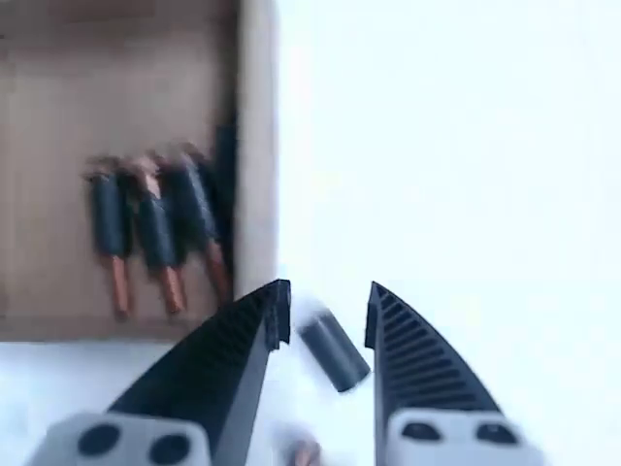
[request] Can you estimate how wide the loose black sleeve actually is (cm)?
[reply] 1.7 cm
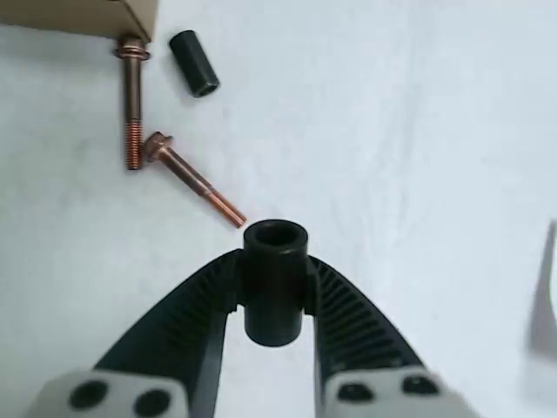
[request] Can you estimate how wide the short black cylindrical sleeve actually is (cm)?
[reply] 1.8 cm
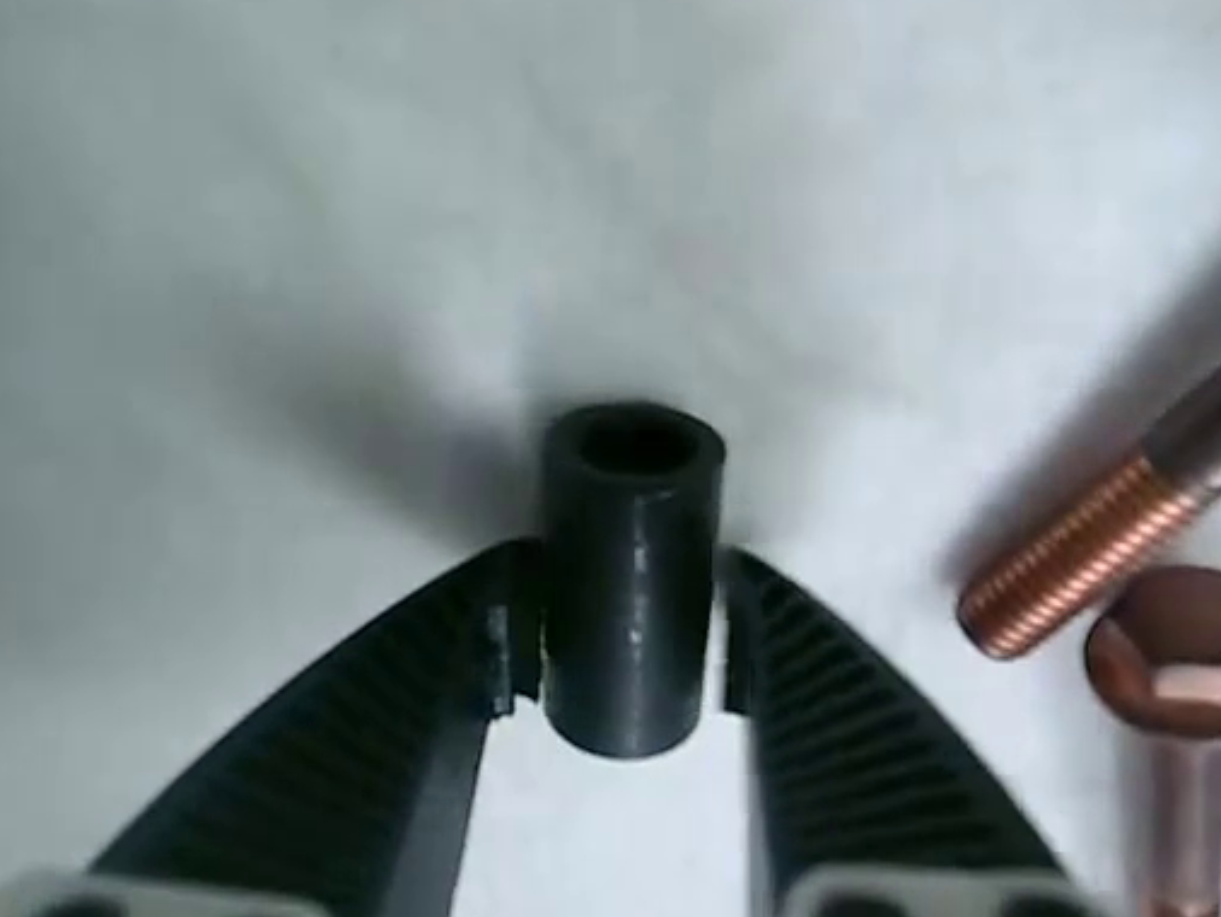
[request] Can you estimate how wide the short black sleeve actually is?
A: 3.0 cm
B: 4.7 cm
C: 1.9 cm
D: 7.4 cm
[reply] C
